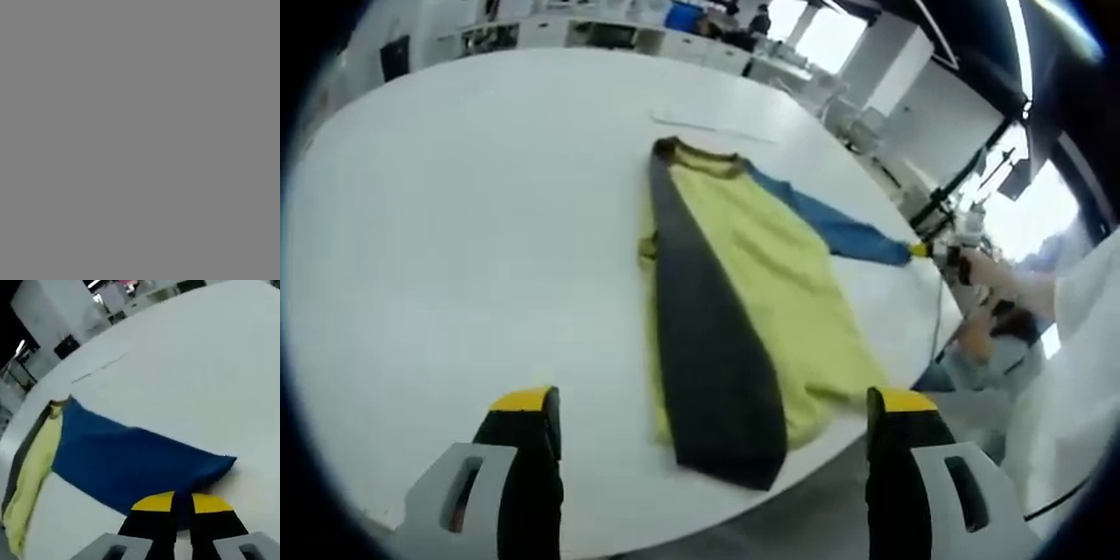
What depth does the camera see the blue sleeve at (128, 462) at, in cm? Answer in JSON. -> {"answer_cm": 20.0}
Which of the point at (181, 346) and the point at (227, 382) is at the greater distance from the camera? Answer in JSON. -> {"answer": "point at (181, 346)"}
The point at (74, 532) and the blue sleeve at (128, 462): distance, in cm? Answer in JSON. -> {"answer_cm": 12.9}
